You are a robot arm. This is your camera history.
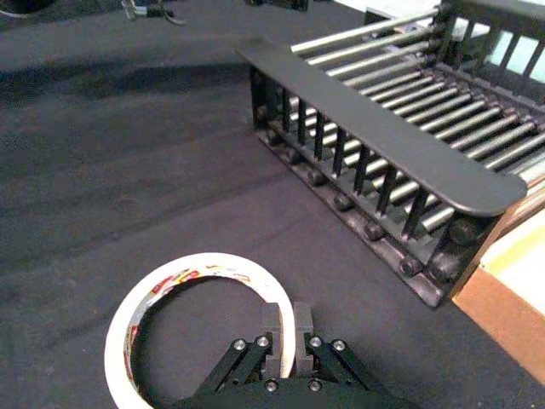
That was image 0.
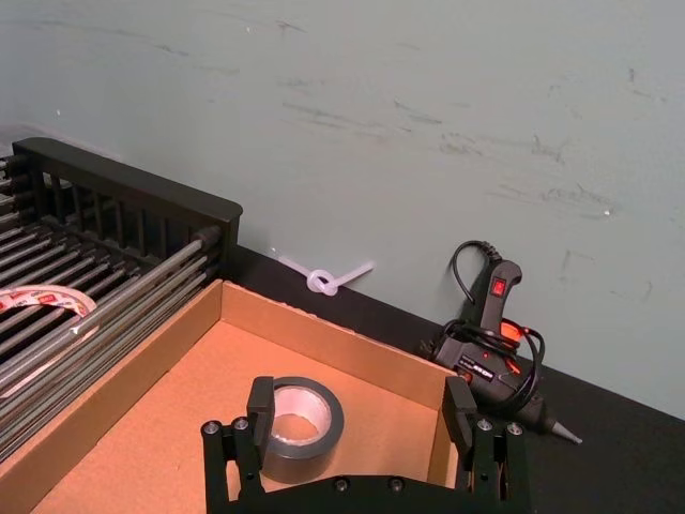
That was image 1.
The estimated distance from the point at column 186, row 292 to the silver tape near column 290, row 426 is 0.121 m.
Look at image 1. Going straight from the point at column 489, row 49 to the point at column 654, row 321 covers 0.240 m.
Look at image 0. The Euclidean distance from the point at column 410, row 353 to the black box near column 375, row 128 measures 0.117 m.
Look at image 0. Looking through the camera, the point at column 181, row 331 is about 0.187 m away.
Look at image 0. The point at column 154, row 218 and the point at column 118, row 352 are 0.111 m apart.
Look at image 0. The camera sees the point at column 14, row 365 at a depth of 0.179 m.
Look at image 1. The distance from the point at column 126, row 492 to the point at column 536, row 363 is 0.272 m.
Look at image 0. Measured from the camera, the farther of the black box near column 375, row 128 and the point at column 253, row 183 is the point at column 253, row 183.
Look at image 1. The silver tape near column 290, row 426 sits 0.279 m from the camera.
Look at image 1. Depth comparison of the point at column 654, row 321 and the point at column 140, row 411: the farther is the point at column 654, row 321.
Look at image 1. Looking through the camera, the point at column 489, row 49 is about 0.284 m away.
